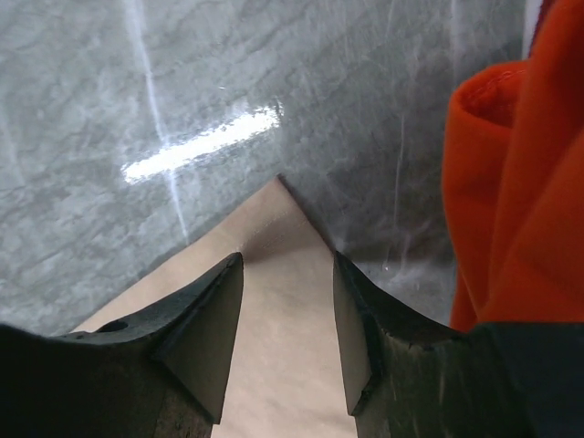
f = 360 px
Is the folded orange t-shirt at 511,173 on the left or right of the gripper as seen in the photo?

right

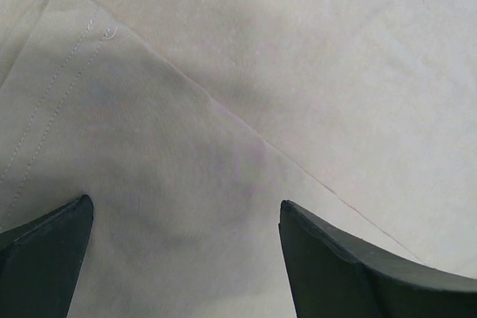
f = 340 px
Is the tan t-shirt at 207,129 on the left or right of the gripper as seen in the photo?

right

